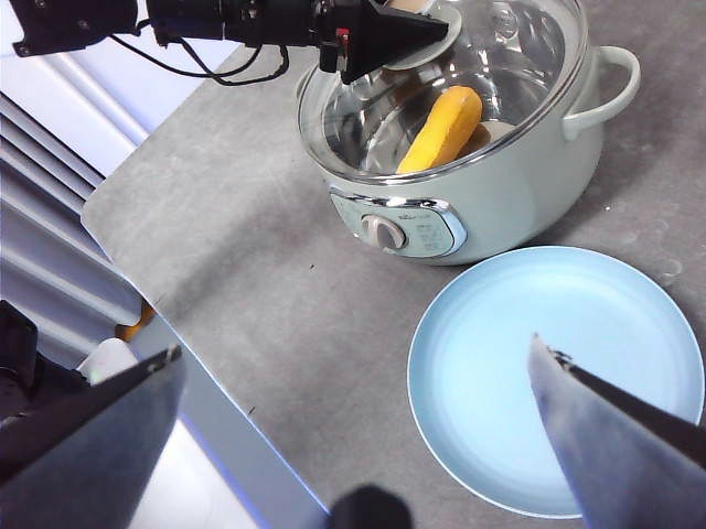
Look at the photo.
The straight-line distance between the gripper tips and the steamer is 255 mm.
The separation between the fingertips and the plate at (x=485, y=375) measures 283 mm.
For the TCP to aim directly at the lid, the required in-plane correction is 146 mm to the right and 93 mm up.
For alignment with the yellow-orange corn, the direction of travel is right.
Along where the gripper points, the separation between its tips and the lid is 384 mm.
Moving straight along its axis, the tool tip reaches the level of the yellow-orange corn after 344 mm.
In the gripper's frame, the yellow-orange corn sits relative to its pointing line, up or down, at 26 mm up.
